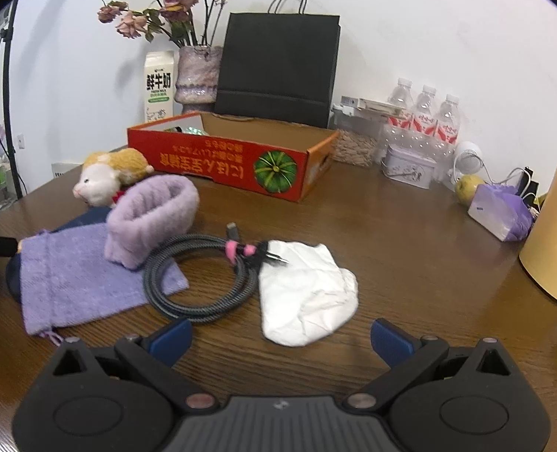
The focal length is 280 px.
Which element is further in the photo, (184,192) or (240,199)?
(240,199)

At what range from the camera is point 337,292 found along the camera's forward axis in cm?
19.5

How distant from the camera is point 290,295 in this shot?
0.640 ft

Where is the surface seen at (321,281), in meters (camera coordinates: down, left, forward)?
(0.043, -0.033, 0.209)

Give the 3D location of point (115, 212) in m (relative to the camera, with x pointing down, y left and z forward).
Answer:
(-0.013, 0.119, 0.177)

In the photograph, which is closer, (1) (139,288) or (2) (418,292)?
(1) (139,288)

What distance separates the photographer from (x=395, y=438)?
0.126 feet

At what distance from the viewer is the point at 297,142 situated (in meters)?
0.546

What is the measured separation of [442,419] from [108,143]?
109.8 centimetres

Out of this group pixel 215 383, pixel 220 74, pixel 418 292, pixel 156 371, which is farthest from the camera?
pixel 220 74

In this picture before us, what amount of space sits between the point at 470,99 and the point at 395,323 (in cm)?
62.9

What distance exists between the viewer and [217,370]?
146 millimetres

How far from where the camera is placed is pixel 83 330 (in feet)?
0.493

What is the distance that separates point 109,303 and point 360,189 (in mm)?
395

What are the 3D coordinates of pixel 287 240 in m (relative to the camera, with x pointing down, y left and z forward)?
(0.014, -0.009, 0.282)

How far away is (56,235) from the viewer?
18.1 cm

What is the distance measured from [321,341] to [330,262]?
0.082 m

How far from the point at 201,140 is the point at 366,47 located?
472 millimetres

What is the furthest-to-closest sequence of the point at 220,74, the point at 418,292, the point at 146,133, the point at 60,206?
the point at 220,74 → the point at 146,133 → the point at 60,206 → the point at 418,292

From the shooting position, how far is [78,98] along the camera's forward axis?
778 mm

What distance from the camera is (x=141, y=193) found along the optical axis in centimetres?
19.9

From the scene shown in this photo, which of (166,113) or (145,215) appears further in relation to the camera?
(166,113)

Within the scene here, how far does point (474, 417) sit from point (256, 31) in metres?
0.655
